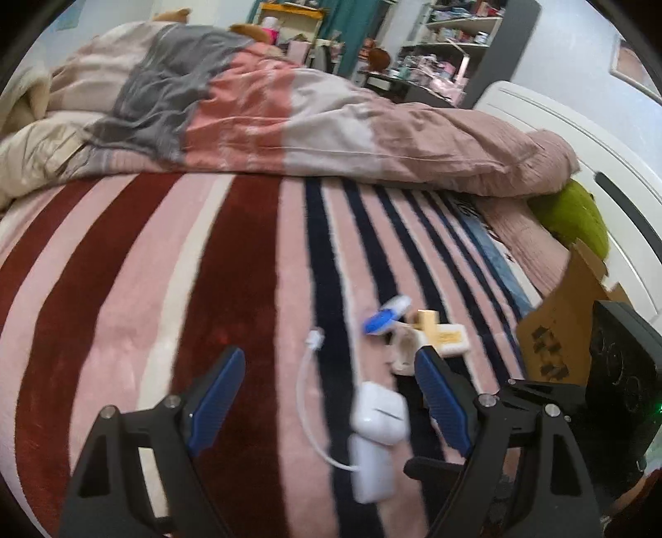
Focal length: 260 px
**Question:** What depth does the camera see the white adapter near (370,469) at? Use a full sentence.
**Answer:** In this image, the depth of the white adapter near (370,469) is roughly 131 millimeters.

**Question:** Which of the cream flat box near (452,338) and the white earbud case near (379,411) is at the front, depth-wise? Use a full sentence.
**Answer:** Of the cream flat box near (452,338) and the white earbud case near (379,411), the one in front from the camera's view is the white earbud case.

**Question:** What's the camera's distance to the spot at (211,323)? Use a full sentence.
**Answer:** The spot at (211,323) has a depth from the camera of 175 millimeters.

**Question:** The striped blanket near (231,265) is how far from the camera? Use a full sentence.
**Answer:** In this image, the depth of the striped blanket near (231,265) is roughly 218 millimeters.

**Question:** Please report the distance between the lens and the gold tube near (428,323). Use a full sentence.
**Answer:** From the look of it, the gold tube near (428,323) is 205 millimeters from the camera.

**Question:** Which is the closer of the two, the spot at (476,310) or the spot at (417,326)? Use a full sentence.
**Answer:** Looking at the spot at (476,310) and the spot at (417,326), the camera sits closer to the spot at (417,326).

